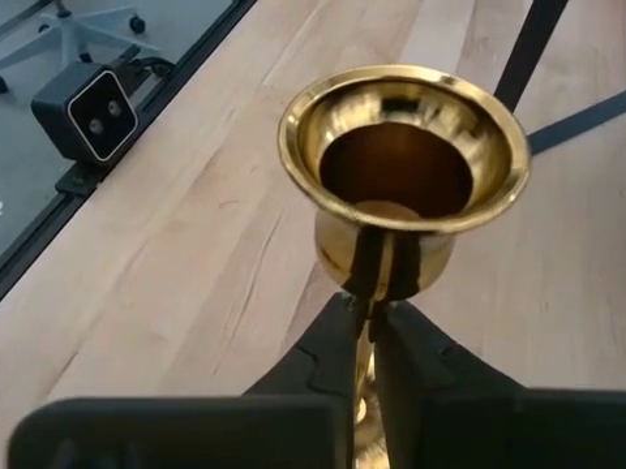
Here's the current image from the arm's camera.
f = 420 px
[request] How far away from the viewer does the surface at (557,129) sit? Reply in plain English.
[reply] Approximately 28.8 centimetres.
[request] distance from camera to the surface at (398,153)? Reply in plain English.
[reply] 9.7 centimetres.
[request] Where along the depth axis is the surface at (28,134), counting from the camera? Reply in plain English.
[reply] 154.6 centimetres or so.
[request] Checking: how far is the surface at (181,418) from my camera right now? Reply in plain English.
[reply] Estimated at 3.5 centimetres.
